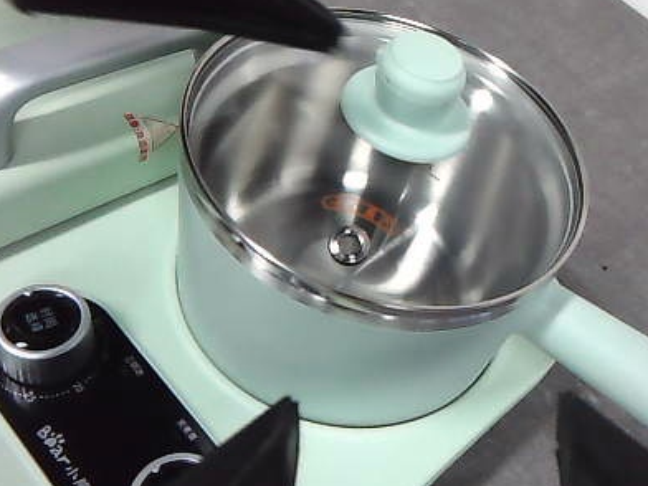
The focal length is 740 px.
After a 10 centimetres push forward along its pointing axis, is the end effector still shy of the mint-green knob?
yes
the 3d offset from hand to the lid at (301, 138) in hand frame
Roughly is fine.
5 centimetres left, 0 centimetres up and 19 centimetres forward in the gripper frame.
Please check if the fingers are aligned to the mint-green knob within 4 centimetres.
yes
